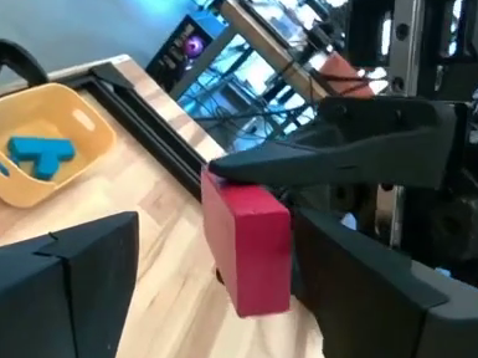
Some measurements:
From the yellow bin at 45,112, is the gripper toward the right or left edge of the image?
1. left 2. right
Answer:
2. right
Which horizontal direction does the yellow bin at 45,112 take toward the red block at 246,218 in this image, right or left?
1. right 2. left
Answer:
1. right
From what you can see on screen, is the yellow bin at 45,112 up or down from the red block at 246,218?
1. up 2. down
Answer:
1. up
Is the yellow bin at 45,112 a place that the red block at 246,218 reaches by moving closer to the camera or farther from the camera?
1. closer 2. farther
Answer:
2. farther
